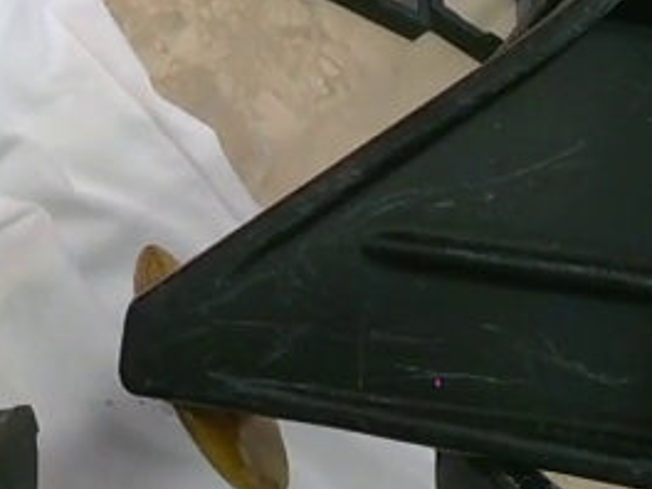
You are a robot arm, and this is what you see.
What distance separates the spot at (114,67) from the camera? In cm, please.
28 cm or so.

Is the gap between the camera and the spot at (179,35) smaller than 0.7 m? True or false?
True

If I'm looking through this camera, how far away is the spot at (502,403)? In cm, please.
It's about 12 cm away.

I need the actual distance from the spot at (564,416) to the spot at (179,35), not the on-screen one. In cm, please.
About 23 cm apart.

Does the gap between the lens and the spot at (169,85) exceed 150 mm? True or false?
True

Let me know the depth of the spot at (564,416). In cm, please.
12 cm.

